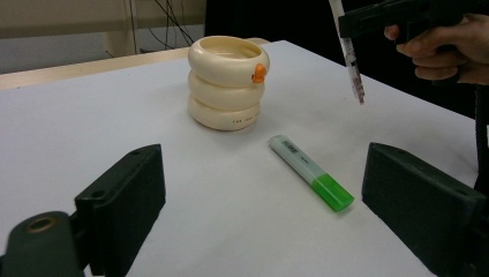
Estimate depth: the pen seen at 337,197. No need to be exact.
26 cm
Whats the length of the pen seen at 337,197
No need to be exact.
12 cm
